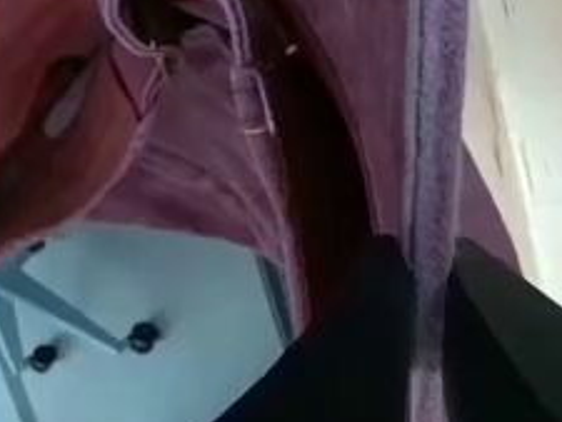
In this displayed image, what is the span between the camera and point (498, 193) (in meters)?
0.36

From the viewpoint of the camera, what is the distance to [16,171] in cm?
20.7

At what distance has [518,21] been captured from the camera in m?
0.33

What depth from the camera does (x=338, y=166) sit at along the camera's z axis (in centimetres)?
14.3

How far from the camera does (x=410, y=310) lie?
86 millimetres

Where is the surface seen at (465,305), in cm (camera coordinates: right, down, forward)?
(2.0, 1.0, 8.5)

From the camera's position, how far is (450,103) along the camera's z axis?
0.09 m

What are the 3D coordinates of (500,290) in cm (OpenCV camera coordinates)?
(2.4, 0.9, 8.5)

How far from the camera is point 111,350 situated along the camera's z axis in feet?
6.25

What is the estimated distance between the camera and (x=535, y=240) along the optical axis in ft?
1.19

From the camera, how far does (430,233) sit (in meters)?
0.09

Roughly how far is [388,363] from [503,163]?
11.88 inches

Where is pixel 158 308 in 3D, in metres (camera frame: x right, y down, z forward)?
(-0.260, 0.210, 1.829)
